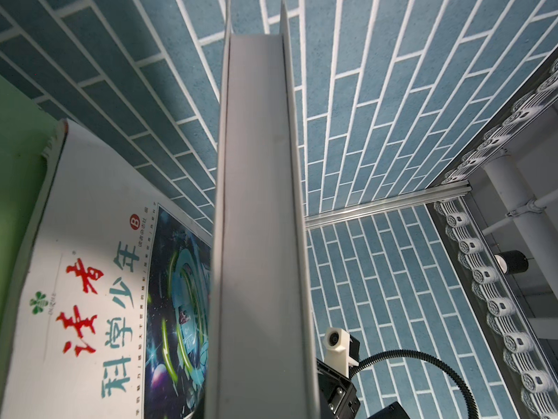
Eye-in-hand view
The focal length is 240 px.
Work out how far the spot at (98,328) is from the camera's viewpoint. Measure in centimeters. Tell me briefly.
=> Depth: 11.9 cm.
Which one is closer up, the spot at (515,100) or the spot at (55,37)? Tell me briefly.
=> The spot at (55,37), by the look of it.
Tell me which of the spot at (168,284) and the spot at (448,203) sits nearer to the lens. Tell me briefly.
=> That's the spot at (168,284).
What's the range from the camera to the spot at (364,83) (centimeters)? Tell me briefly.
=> The spot at (364,83) sits about 38.3 cm away.
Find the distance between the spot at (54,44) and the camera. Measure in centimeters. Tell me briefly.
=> I'd say 24.8 cm.
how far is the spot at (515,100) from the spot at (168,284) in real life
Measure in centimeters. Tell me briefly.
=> Approximately 64.2 cm.
